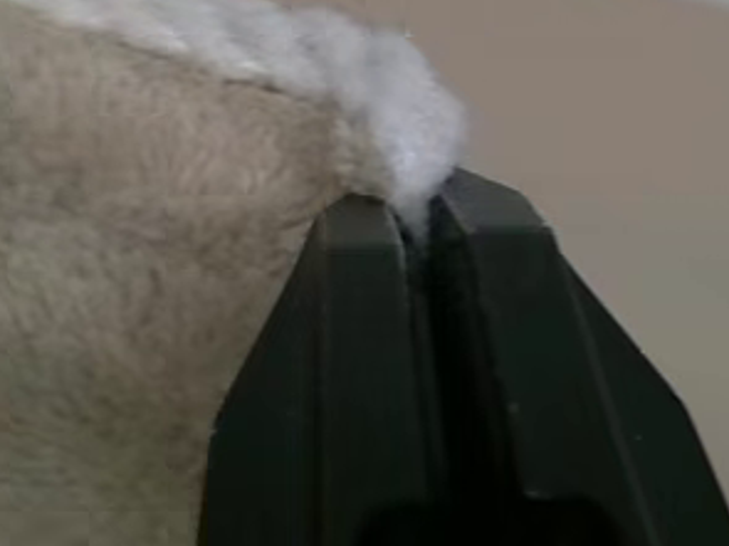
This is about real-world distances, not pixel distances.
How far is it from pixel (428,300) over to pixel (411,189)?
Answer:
0.4 inches
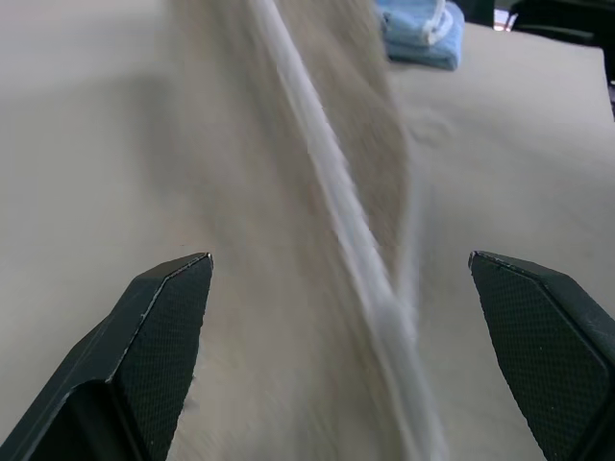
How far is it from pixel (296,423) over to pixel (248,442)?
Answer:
0.6 inches
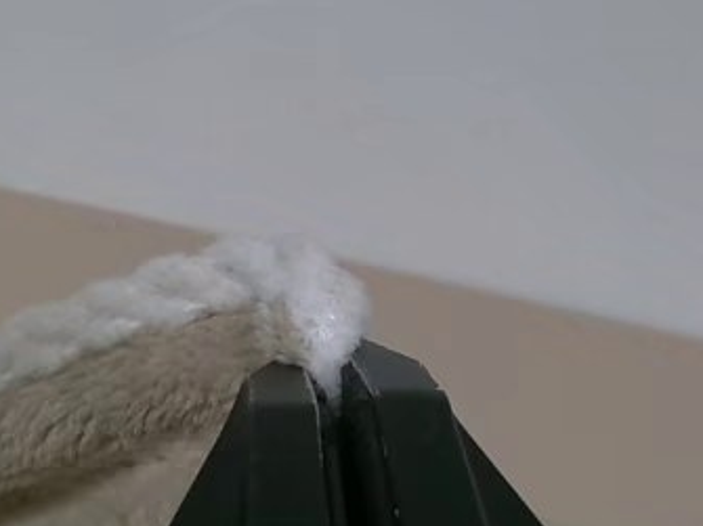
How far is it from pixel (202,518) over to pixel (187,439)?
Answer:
1.5 inches
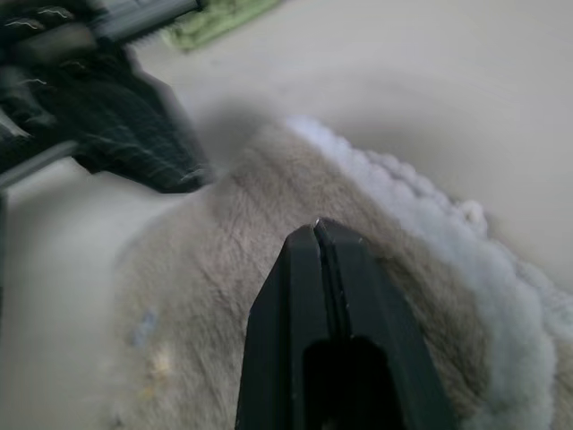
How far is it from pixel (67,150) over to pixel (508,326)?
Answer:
5.0 inches
